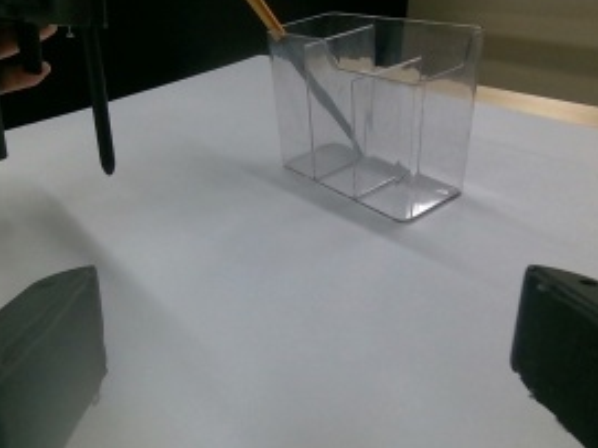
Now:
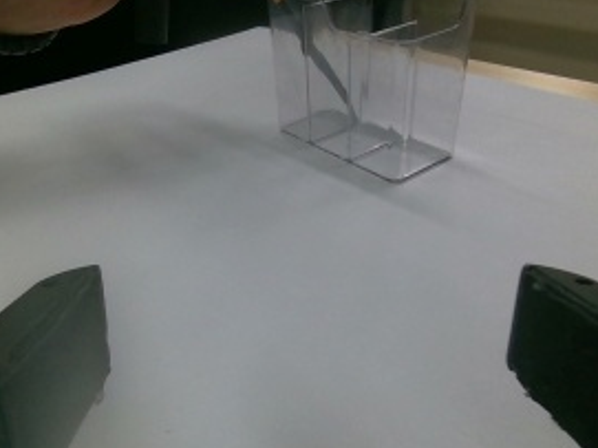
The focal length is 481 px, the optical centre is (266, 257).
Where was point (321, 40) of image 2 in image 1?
[323, 78]
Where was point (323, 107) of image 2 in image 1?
[326, 140]
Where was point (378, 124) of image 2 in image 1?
[384, 159]
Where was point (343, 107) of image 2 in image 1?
[347, 141]
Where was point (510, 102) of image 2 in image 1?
[518, 132]
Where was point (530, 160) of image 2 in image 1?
[543, 194]
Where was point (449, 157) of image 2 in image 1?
[458, 194]
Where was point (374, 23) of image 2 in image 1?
[375, 57]
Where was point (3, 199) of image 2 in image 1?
[0, 243]
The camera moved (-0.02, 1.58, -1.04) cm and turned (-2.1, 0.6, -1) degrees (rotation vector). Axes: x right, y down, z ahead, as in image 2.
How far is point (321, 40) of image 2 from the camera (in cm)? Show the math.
In image 1: (323, 78)
Lens distortion: small
Without the rotation = (323, 78) rotated by (2.1, -0.6, 1) degrees = (322, 59)
Disparity in y = 59 − 40 = 19 px
Pixels from centre = 59 − 257 = -198 px
Depth = (focal length × move down − pixels from centre × move ahead) ÷ disparity = (481 × 1.58 − (-198) × (-1.04)) ÷ 19 = (759.98 − 205.92) ÷ 19 = 554.06 ÷ 19 = 29.2 cm
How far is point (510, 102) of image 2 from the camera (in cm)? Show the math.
In image 1: (518, 132)
Lens distortion: small
Without the rotation = (518, 132) rotated by (2.1, -0.6, 1) degrees = (516, 118)
Disparity in y = 118 − 102 = 16 px
Pixels from centre = 118 − 257 = -139 px
Depth = (focal length × move down − pixels from centre × move ahead) ÷ disparity = (481 × 1.58 − (-139) × (-1.04)) ÷ 16 = (759.98 − 144.56) ÷ 16 = 615.42 ÷ 16 = 38.5 cm
